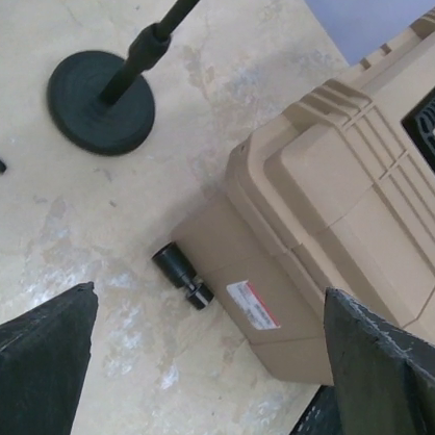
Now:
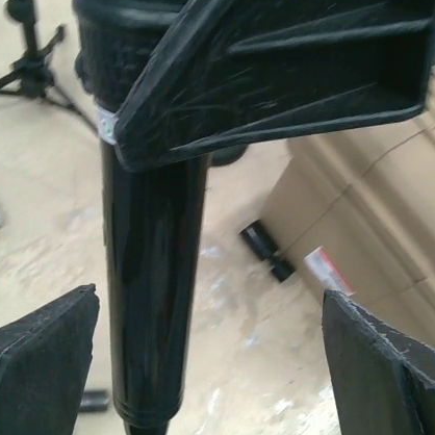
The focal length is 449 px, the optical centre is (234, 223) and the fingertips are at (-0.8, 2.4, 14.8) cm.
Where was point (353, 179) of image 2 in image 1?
[304, 238]
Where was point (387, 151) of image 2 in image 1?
[343, 214]
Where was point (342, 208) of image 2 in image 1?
[287, 262]
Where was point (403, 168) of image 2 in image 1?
[357, 231]
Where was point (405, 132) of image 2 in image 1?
[358, 189]
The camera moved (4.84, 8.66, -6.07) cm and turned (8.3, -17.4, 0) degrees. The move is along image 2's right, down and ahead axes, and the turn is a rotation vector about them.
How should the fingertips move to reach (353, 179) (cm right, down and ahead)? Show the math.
In image 1: (304, 238)
Lens distortion: small
With the camera's turn undone = (304, 238) rotated by (-8.3, 17.4, 0) degrees = (458, 309)
Shift in y = 309 - 179 = 130 px
Pixels from centre = 309 - 223 = 86 px
Depth = (focal length * move down - pixels from centre * move ahead) / shift = (449 * 8.66 - 86 * (-6.07)) / 130 = (3888.34 - (-522.02)) / 130 = 4410.36 / 130 = 33.9 cm
Right of the camera = (x - centre x) * depth / focal length = (353 - 234) * 33.9 / 449 = 9.0 cm
Down from the camera = (y - centre y) * depth / focal length = (179 - 223) * 33.9 / 449 = -3.3 cm
Offset = (right, down, depth) - fingertips = (9.0, -3.3, 33.9) - (-0.8, 2.4, 14.8) = (9.8, -5.7, 19.1) cm
Between the fingers? no
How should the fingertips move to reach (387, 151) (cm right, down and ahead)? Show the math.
In image 1: (343, 214)
Lens distortion: small
With the camera's turn undone = (343, 214) rotated by (-8.3, 17.4, 0) degrees = (506, 283)
Shift in y = 283 - 151 = 132 px
Pixels from centre = 283 - 223 = 60 px
Depth = (focal length * move down - pixels from centre * move ahead) / shift = (449 * 8.66 - 60 * (-6.07)) / 132 = (3888.34 - (-364.2)) / 132 = 4252.54 / 132 = 32.2 cm
Right of the camera = (x - centre x) * depth / focal length = (387 - 234) * 32.2 / 449 = 11.0 cm
Down from the camera = (y - centre y) * depth / focal length = (151 - 223) * 32.2 / 449 = -5.2 cm
Offset = (right, down, depth) - fingertips = (11.0, -5.2, 32.2) - (-0.8, 2.4, 14.8) = (11.8, -7.6, 17.4) cm
Between the fingers? no
